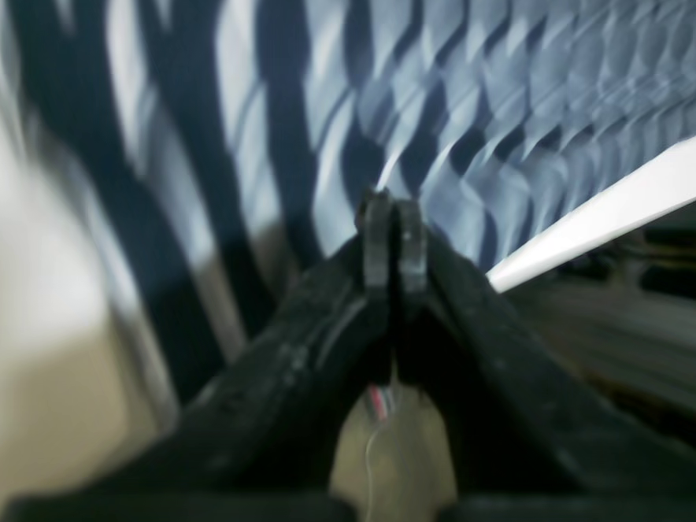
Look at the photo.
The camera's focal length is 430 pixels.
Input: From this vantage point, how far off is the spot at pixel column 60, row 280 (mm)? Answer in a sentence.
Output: From where the picture was taken, the spot at pixel column 60, row 280 is about 150 millimetres away.
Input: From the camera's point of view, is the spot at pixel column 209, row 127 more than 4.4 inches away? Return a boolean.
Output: True
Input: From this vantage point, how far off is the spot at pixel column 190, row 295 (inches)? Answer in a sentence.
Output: The spot at pixel column 190, row 295 has a depth from the camera of 6.5 inches.
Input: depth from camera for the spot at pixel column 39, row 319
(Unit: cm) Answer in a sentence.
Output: From the lens, the spot at pixel column 39, row 319 is about 14.9 centimetres away.
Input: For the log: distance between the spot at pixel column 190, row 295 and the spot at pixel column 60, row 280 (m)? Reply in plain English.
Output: Straight-line distance, the spot at pixel column 190, row 295 to the spot at pixel column 60, row 280: 0.039 metres.
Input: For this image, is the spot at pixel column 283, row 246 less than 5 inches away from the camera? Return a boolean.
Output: False
